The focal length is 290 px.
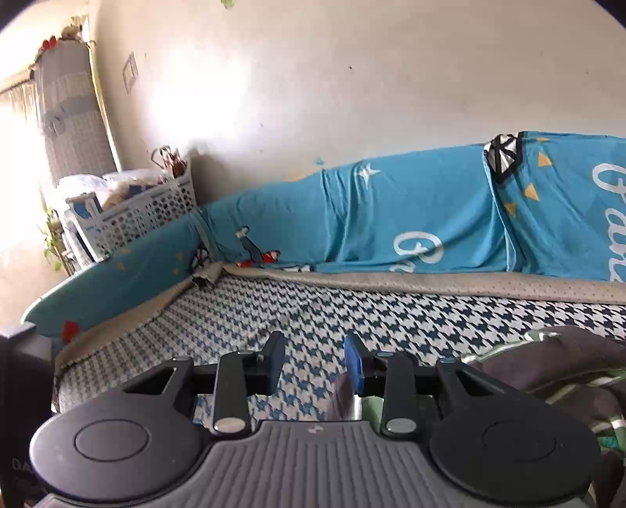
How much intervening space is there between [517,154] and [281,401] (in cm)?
39.1

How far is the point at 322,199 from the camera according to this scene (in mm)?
481

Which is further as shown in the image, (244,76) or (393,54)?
(244,76)

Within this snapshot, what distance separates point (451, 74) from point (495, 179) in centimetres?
19.7

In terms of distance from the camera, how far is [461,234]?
0.338 m

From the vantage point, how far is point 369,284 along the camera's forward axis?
0.413 m

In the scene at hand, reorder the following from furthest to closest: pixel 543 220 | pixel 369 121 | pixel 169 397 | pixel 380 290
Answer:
pixel 369 121 → pixel 380 290 → pixel 543 220 → pixel 169 397

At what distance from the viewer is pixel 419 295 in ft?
1.193

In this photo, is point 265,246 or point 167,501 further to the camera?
point 265,246

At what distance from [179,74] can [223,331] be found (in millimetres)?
809

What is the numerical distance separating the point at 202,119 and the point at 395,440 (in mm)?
887

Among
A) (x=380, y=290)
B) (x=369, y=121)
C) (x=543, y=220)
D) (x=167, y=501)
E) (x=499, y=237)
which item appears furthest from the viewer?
(x=369, y=121)

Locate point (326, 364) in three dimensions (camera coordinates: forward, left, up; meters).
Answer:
(0.309, -0.013, -0.102)

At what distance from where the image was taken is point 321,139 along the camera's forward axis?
21.19 inches

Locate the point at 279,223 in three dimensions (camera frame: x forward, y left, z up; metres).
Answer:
(0.569, 0.069, 0.094)

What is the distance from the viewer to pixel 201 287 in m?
0.637

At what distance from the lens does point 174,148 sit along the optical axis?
0.793 metres

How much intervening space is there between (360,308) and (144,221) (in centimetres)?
64.7

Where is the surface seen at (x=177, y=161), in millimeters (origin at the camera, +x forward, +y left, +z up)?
(773, 414, 332)

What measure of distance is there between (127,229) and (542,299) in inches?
34.50

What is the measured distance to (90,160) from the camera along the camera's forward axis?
42.49 inches

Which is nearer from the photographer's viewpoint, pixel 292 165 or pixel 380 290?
pixel 380 290

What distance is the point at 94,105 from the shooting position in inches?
41.26
